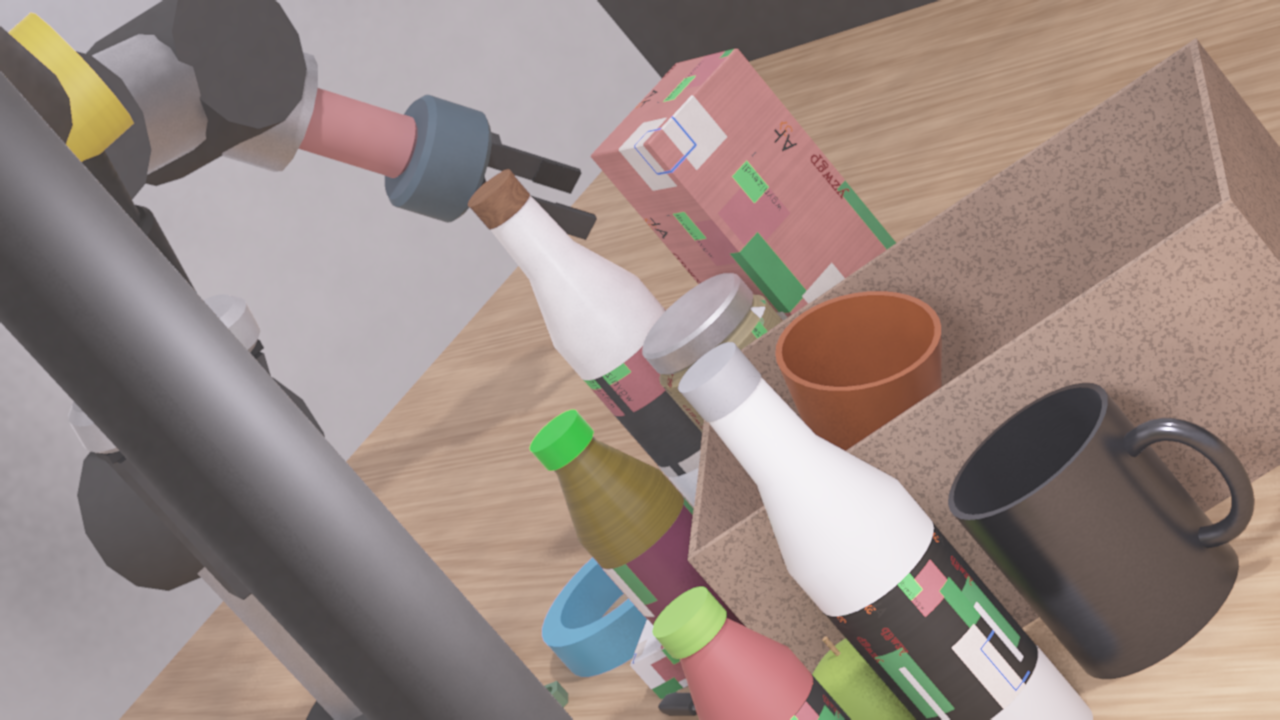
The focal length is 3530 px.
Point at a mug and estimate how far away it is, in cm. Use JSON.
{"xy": [1103, 526], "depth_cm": 149.4}
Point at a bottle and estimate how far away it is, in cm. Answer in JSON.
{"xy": [878, 562], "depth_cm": 146.1}
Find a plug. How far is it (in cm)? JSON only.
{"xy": [678, 704], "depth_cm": 180.3}
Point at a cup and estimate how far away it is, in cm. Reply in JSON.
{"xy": [860, 362], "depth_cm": 170.3}
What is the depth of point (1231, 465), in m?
1.490
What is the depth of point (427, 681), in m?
1.221
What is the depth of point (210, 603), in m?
4.136
